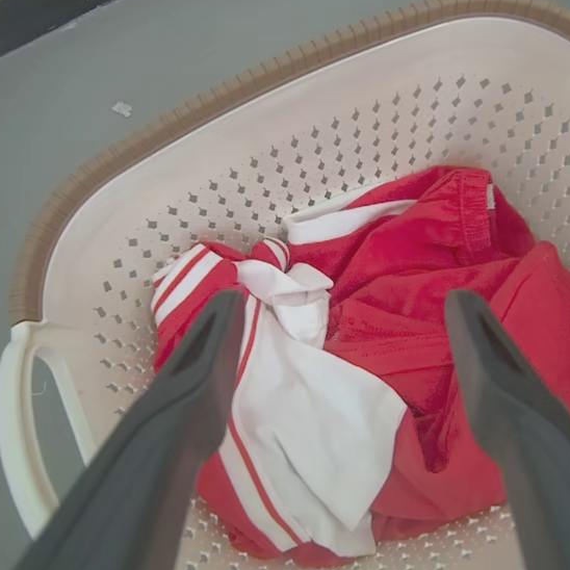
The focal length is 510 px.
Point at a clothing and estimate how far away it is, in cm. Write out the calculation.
Location: (420, 236)
Endpoints: (341, 196), (456, 518)
Size in the image = sqrt((456 - 341)^2 + (518 - 196)^2) = 342 px
Actual size ≈ 19.6 cm
Distance = focal length * actual size / size in the image = 510 * 19.6 / 342 = 29.2 cm
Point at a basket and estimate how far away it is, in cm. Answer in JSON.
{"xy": [462, 80], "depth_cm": 28.0}
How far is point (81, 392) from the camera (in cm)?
20.7
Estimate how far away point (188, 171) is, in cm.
24.5
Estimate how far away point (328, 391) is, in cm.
26.5
